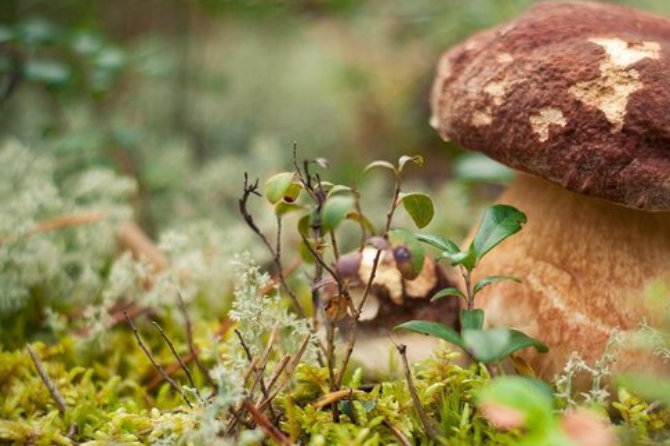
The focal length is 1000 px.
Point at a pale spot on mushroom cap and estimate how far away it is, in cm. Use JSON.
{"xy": [615, 79], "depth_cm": 29.9}
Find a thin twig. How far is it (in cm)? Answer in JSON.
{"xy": [368, 287], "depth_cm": 28.5}
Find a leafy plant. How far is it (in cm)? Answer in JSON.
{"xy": [470, 314], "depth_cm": 28.0}
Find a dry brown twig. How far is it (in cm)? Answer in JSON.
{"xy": [416, 396], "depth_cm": 27.4}
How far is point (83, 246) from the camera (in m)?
0.393
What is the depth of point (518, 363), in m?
0.311
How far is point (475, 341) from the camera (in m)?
0.257
